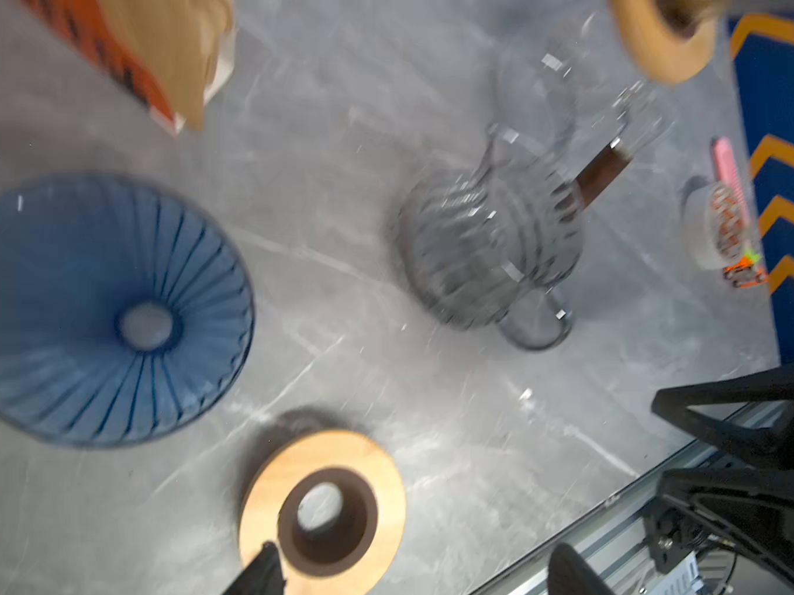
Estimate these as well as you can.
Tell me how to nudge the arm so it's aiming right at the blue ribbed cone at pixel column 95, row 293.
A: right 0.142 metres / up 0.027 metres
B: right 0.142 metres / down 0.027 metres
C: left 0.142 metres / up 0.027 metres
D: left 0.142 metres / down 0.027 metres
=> C: left 0.142 metres / up 0.027 metres
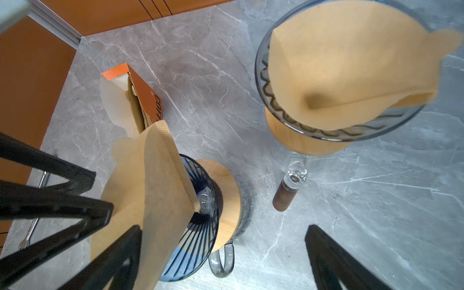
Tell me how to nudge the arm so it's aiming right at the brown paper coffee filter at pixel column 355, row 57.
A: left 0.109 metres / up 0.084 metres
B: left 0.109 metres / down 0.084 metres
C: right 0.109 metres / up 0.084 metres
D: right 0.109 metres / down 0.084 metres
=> C: right 0.109 metres / up 0.084 metres
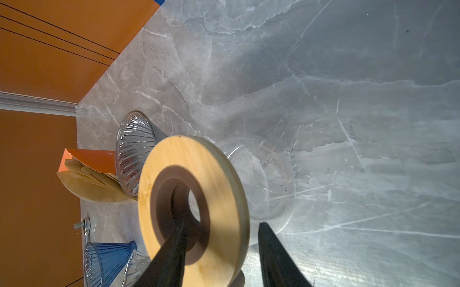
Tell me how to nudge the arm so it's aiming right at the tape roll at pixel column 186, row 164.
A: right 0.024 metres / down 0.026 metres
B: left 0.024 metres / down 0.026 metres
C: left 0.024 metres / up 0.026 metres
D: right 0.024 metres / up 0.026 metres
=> C: left 0.024 metres / up 0.026 metres
